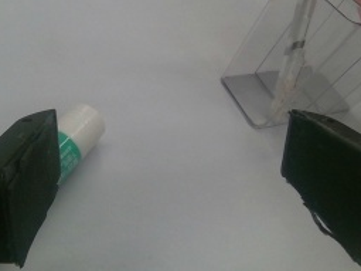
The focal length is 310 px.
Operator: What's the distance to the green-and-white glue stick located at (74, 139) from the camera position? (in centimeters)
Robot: 16
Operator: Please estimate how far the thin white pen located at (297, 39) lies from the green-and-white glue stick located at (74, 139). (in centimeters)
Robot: 16
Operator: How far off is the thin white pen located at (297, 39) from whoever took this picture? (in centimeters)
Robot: 21
